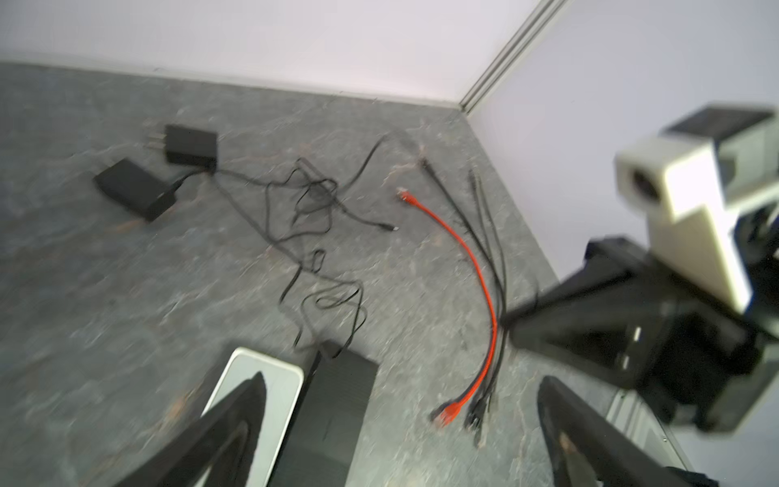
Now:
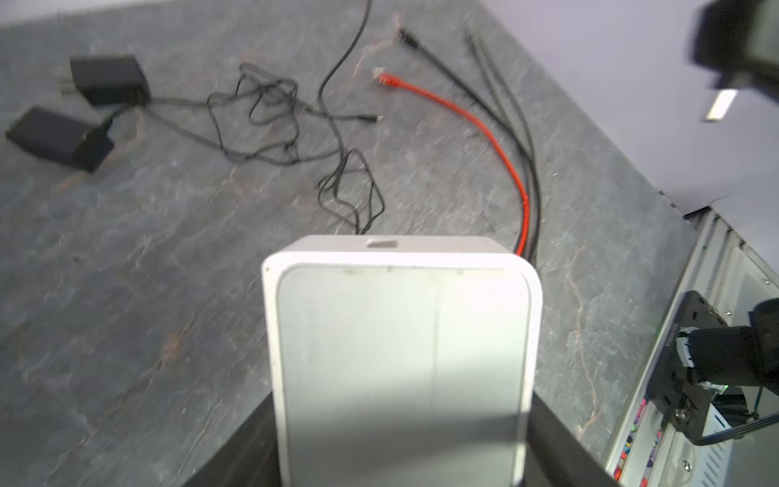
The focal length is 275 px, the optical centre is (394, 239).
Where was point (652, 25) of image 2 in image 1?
[601, 214]
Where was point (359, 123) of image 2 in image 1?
[378, 229]
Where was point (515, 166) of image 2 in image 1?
[490, 294]
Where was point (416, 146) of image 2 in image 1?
[418, 259]
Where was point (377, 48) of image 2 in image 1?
[403, 169]
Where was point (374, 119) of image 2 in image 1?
[390, 228]
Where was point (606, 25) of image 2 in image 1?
[570, 201]
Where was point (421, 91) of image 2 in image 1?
[430, 212]
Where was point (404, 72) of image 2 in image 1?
[420, 193]
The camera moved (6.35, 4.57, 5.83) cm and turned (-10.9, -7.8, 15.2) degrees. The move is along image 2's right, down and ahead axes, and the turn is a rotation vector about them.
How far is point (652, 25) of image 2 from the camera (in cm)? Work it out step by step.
Match in image 1: (601, 214)
Lens distortion: small, but non-square pixels can throw off triangulation
Depth ≈ 45.4 cm
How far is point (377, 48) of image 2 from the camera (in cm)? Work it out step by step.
Match in image 1: (403, 169)
Lens distortion: small, but non-square pixels can throw off triangulation
Depth ≈ 41.9 cm
